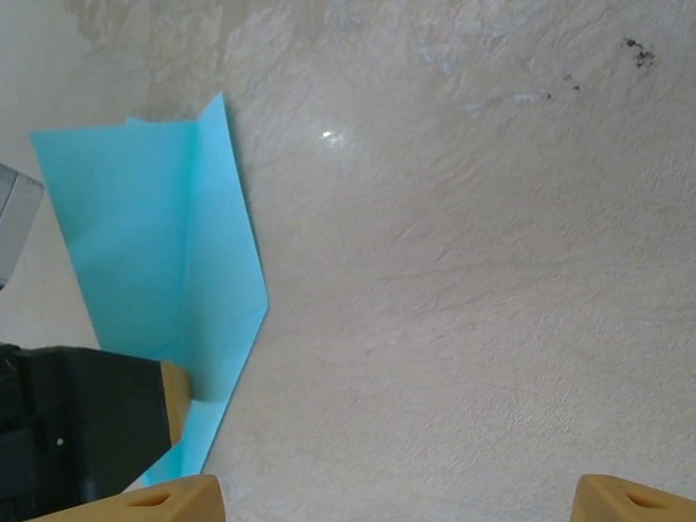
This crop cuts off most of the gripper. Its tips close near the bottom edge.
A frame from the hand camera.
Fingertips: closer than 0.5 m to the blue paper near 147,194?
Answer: Yes.
